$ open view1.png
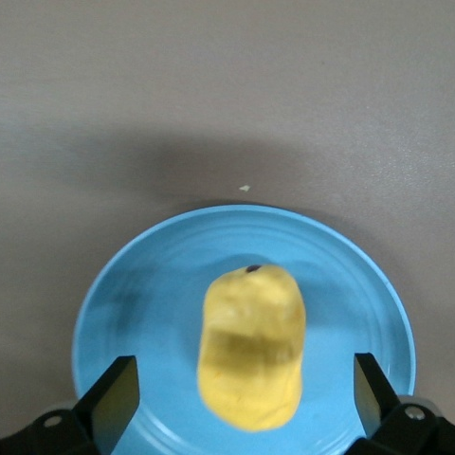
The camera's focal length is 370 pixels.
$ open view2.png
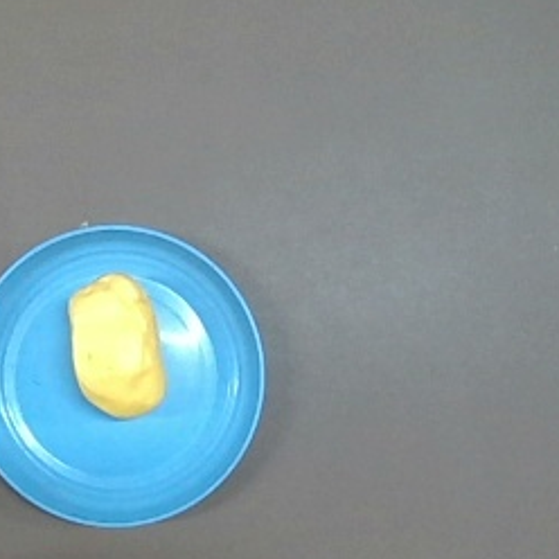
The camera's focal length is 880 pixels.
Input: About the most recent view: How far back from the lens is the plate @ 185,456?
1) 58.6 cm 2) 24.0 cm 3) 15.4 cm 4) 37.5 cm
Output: 1
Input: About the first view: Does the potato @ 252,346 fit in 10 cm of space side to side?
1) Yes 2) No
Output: 1
